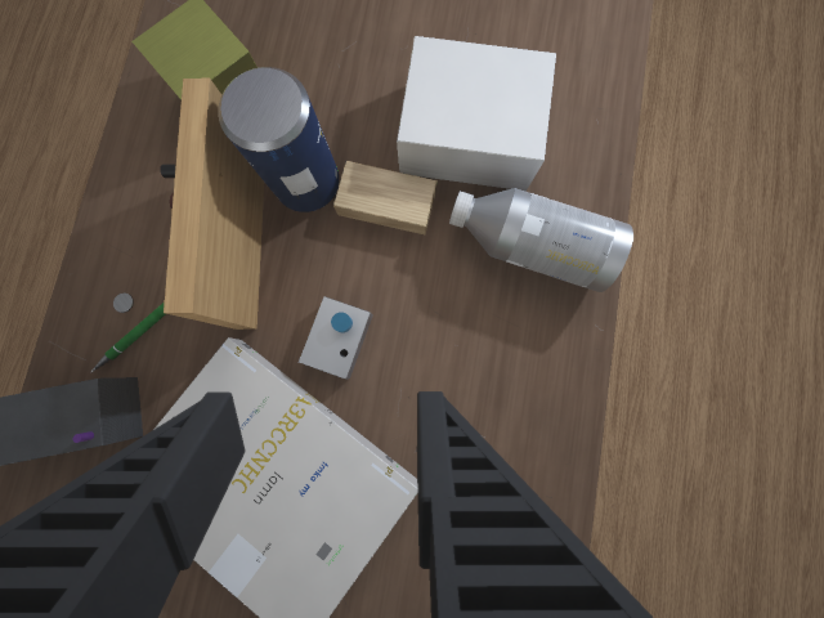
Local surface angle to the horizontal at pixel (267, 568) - 0°
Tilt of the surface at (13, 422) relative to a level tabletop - 0°
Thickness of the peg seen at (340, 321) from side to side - 0.7 in
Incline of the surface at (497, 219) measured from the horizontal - 37°
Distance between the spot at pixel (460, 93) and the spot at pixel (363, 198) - 4.9 in
